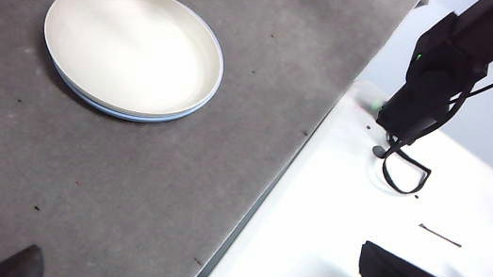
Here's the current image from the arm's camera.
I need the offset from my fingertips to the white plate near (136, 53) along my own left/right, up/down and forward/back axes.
Shift 8.2 cm to the left, 0.2 cm up and 42.0 cm forward.
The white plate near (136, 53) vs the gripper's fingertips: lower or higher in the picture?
In the picture, the white plate near (136, 53) appears higher than the gripper's fingertips.
